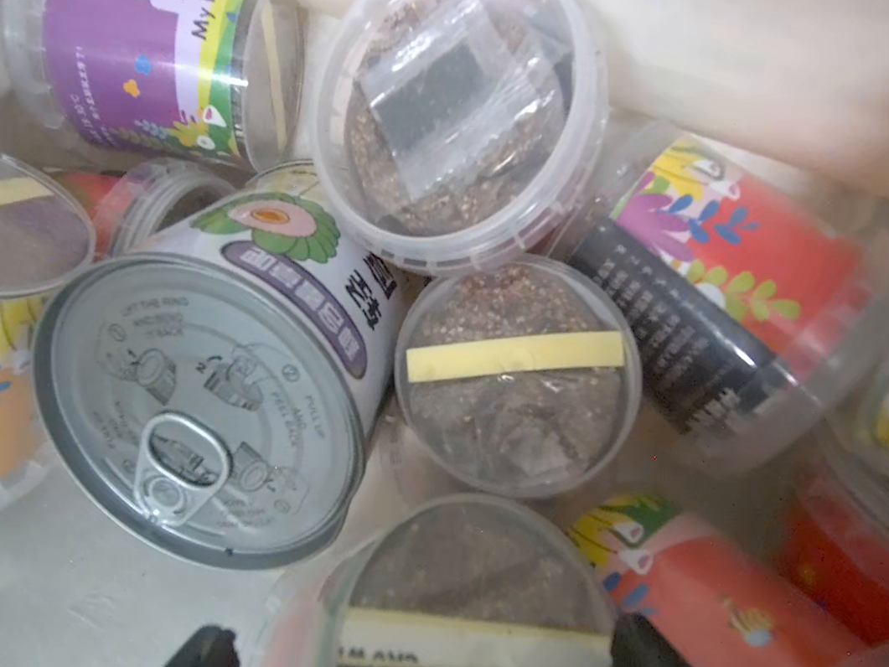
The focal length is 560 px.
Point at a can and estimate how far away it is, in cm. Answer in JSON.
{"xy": [216, 348], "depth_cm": 12.9}
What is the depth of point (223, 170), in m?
0.185
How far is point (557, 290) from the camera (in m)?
0.136
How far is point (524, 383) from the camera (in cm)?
13.3
